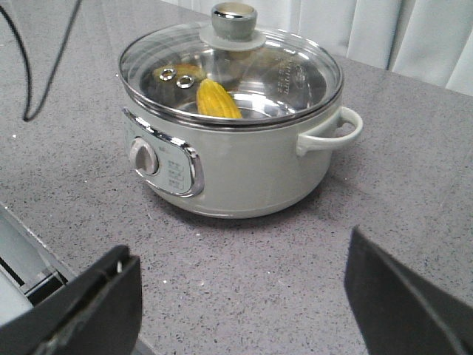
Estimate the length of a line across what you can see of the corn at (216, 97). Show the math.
Actual size: about 4.7 cm
Edge pixels: (196, 95), (233, 100)
Size in the image = sqrt((233 - 196)^2 + (100 - 95)^2) = 37 px
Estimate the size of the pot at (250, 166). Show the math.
Actual size: about 24.4 cm
Edge pixels: (129, 158), (340, 68)
Size in the image = sqrt((340 - 129)^2 + (158 - 68)^2) = 229 px
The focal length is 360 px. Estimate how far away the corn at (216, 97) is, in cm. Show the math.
Depth = focal length * actual size / size in the image = 360 * 4.7 / 37 = 45.7 cm
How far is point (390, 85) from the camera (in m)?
0.665
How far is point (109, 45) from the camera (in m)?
0.780
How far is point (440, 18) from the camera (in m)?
0.612
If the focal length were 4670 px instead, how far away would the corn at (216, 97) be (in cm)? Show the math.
Depth = focal length * actual size / size in the image = 4670 * 4.7 / 37 = 593.2 cm
